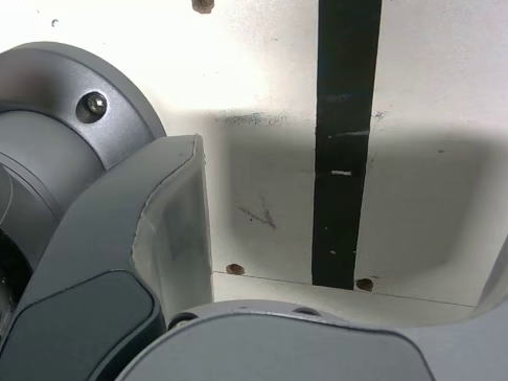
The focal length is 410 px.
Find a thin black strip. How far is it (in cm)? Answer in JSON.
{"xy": [347, 125], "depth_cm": 15.7}
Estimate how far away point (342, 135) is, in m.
0.160
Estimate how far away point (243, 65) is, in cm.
15.6
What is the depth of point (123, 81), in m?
0.170
